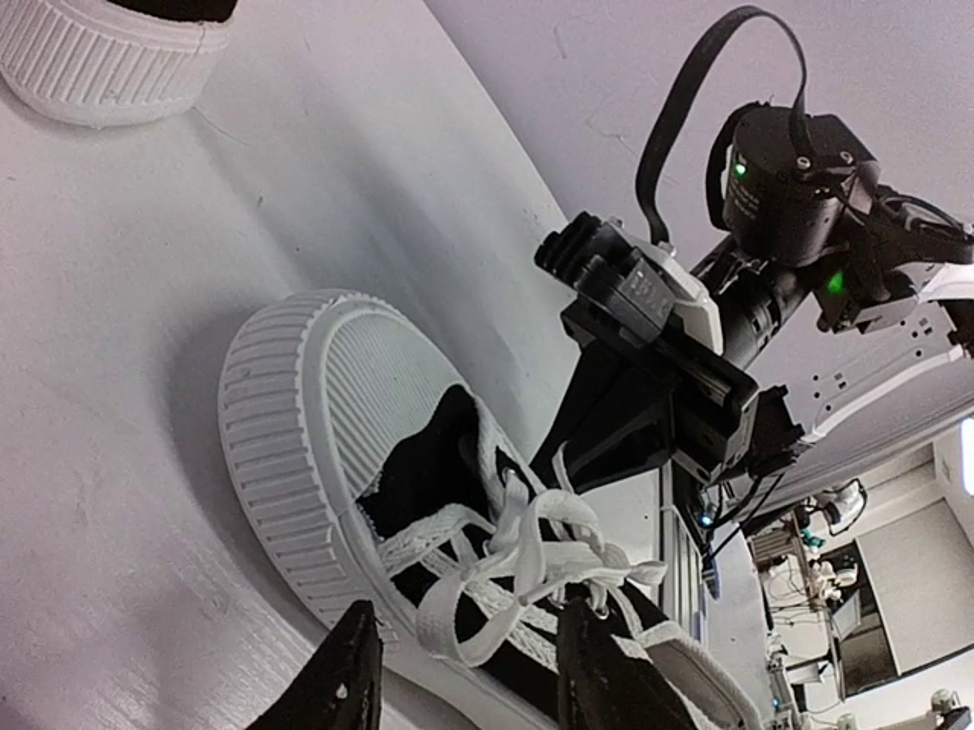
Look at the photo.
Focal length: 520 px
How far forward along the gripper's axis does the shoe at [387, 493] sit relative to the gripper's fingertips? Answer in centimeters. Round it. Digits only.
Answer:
3
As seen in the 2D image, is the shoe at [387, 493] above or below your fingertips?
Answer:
above
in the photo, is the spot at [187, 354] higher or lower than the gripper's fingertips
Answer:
higher
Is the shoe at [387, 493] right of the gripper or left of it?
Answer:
left
